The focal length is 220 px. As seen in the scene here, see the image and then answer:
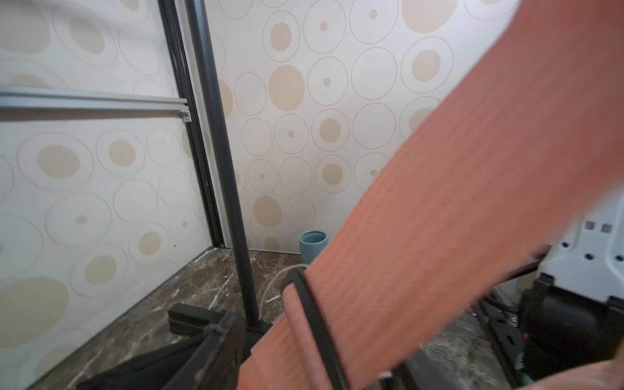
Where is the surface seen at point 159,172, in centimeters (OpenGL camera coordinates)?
(-41.4, 5.8, -60.2)

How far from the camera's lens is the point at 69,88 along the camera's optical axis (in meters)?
0.42

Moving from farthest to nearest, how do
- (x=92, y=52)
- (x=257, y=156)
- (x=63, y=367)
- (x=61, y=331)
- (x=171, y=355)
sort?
(x=257, y=156), (x=92, y=52), (x=61, y=331), (x=63, y=367), (x=171, y=355)

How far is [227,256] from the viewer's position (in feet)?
2.18

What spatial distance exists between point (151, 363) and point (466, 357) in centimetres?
9.7

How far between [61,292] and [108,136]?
0.31 metres

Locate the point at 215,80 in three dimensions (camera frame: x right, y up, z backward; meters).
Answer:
(-0.118, 0.134, -0.273)

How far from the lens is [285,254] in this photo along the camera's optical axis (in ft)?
2.11

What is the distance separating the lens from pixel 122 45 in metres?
0.51

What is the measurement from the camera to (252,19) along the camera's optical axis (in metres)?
0.56

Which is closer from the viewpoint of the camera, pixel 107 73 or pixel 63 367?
pixel 63 367

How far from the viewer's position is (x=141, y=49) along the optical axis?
21.72 inches

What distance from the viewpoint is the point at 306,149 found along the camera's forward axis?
622mm

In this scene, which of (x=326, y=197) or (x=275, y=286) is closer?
(x=275, y=286)

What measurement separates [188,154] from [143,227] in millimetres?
239

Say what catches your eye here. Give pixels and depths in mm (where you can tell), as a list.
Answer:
- blue cup (313, 244): 537 mm
- strap (318, 330)

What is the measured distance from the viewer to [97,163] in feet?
1.54

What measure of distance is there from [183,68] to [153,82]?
0.10m
